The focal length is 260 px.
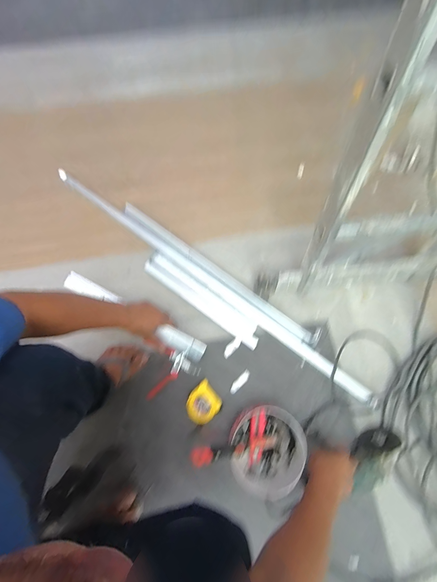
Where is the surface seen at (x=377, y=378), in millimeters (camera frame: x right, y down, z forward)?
(431, 237, 700)

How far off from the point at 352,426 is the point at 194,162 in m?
0.917

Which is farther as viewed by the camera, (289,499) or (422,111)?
(422,111)

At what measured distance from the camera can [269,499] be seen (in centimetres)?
61.9

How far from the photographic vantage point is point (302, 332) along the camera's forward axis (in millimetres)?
717

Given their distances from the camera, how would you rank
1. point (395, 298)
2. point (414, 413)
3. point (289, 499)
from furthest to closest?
point (395, 298), point (414, 413), point (289, 499)

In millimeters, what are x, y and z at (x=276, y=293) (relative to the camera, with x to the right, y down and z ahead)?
(166, 8, 746)

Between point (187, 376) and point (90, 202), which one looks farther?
point (90, 202)

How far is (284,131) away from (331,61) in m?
0.210

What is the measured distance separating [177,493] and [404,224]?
83.3 centimetres

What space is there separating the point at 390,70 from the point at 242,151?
2.016 feet

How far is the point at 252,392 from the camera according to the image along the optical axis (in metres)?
0.716

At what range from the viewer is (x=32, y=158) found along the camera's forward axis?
87.6 cm

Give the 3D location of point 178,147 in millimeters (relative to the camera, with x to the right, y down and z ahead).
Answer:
(-135, -479, 865)

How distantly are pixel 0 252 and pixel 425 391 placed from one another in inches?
48.95

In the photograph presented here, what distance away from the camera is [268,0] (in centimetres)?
120.3

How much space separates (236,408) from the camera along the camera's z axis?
707 mm

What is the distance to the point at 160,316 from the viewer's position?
0.650 m

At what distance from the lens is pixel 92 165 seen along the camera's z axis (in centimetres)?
91.9

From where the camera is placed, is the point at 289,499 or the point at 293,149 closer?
the point at 289,499

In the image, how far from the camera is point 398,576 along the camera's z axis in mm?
618

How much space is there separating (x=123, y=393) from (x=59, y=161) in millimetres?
805

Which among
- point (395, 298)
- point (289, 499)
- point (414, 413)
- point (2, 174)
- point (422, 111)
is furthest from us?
point (422, 111)
